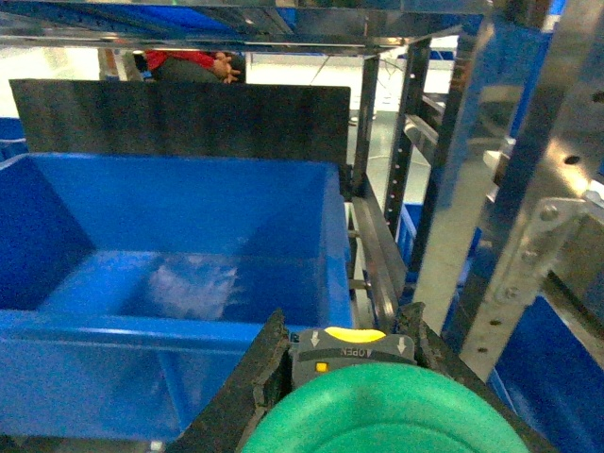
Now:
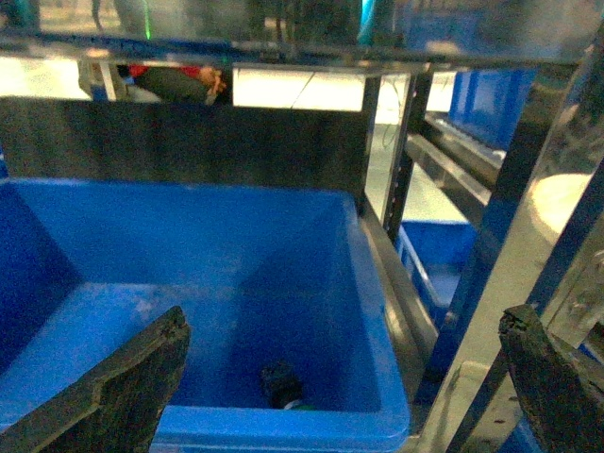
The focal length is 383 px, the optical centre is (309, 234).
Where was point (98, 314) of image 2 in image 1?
[108, 276]
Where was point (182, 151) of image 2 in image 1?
[181, 126]
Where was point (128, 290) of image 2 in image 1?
[136, 256]
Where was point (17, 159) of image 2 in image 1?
[35, 136]
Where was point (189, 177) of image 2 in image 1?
[188, 151]
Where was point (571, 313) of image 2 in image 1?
[524, 261]
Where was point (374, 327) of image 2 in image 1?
[334, 268]
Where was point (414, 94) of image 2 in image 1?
[411, 77]
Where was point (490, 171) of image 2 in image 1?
hidden
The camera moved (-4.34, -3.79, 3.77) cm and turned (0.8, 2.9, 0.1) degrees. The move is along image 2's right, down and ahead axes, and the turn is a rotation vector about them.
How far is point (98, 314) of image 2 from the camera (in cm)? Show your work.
In image 1: (108, 276)
Lens distortion: small
Without the rotation = (108, 276) rotated by (-0.8, -2.9, -0.1) degrees = (82, 283)
Shift in y = 283 − 314 = -31 px
Pixels from centre = 283 − 234 = 49 px
Depth = (focal length × move down − pixels from centre × move ahead) ÷ shift = (383 × (-3.79) − 49 × 3.77) ÷ (-31) = (-1451.57 − 184.73) ÷ (-31) = -1636.3 ÷ (-31) = 52.8 cm
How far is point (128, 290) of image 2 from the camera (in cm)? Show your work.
In image 1: (136, 256)
Lens distortion: small
Without the rotation = (136, 256) rotated by (-0.8, -2.9, -0.1) degrees = (112, 262)
Shift in y = 262 − 290 = -28 px
Pixels from centre = 262 − 234 = 28 px
Depth = (focal length × move down − pixels from centre × move ahead) ÷ shift = (383 × (-3.79) − 28 × 3.77) ÷ (-28) = (-1451.57 − 105.56) ÷ (-28) = -1557.13 ÷ (-28) = 55.6 cm
